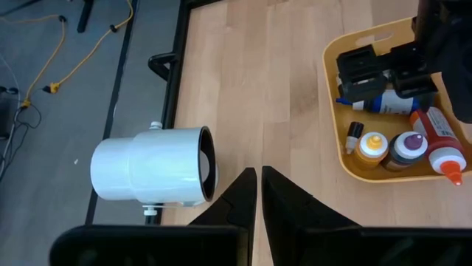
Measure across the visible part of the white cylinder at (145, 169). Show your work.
Actual size ≈ 17.2 cm
Edges: (90, 179), (215, 157)
Size in the image = √((215 - 90)² + (179 - 157)²) = 127 px
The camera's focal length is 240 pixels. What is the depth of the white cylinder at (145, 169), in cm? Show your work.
Depth = focal length × actual size / size in the image = 240 × 17.2 / 127 = 32.5 cm
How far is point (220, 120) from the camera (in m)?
0.46
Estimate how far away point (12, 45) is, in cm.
271.5
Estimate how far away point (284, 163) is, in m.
0.39
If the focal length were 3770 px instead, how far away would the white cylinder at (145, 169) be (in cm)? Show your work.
Depth = focal length × actual size / size in the image = 3770 × 17.2 / 127 = 510.6 cm
